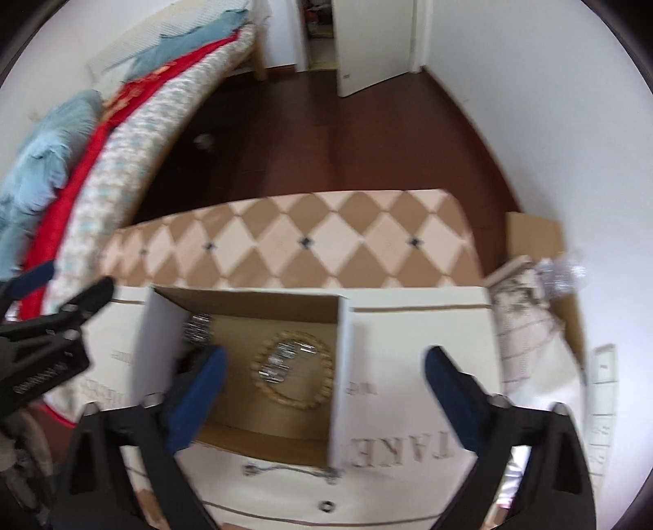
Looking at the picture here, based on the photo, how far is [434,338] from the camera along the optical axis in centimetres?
22.3

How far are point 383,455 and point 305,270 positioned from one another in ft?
0.66

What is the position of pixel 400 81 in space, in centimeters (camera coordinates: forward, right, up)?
(128.2, 52.0, 134.6)

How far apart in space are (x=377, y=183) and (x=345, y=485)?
91.8 cm

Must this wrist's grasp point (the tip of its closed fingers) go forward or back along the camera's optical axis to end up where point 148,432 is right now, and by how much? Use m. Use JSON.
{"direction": "back", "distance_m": 0.078}

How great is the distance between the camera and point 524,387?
1.256ft

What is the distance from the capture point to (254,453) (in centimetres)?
13.6

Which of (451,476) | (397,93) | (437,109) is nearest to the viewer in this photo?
(451,476)

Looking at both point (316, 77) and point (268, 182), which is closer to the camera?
point (268, 182)

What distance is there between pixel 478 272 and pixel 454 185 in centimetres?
80.3

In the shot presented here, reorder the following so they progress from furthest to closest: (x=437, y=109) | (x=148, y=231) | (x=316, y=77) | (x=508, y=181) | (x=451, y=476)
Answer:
(x=316, y=77), (x=437, y=109), (x=508, y=181), (x=148, y=231), (x=451, y=476)

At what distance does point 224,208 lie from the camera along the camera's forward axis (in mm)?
306

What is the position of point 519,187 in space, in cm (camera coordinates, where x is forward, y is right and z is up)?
(69.8, 74.0, 34.2)

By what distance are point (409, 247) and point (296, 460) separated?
0.755 ft

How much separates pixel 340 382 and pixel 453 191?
958 millimetres

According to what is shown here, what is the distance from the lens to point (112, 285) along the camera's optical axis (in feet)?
0.40

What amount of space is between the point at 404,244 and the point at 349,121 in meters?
1.09

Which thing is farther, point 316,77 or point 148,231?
point 316,77

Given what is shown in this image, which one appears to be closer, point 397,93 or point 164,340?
point 164,340

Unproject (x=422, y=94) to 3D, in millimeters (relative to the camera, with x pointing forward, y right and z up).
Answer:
(1193, 614, 1153)

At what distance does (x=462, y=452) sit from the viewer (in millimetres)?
173

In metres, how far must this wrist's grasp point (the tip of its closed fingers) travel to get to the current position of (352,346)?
0.10

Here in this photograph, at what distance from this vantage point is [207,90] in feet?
2.30

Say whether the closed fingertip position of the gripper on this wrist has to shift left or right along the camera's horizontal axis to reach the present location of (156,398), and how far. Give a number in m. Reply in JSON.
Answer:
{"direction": "left", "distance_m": 0.062}

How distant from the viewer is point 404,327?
9.07 inches

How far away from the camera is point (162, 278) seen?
0.899 ft

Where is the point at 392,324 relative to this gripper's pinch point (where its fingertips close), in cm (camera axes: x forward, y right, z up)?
(10.3, 6.3, -0.9)
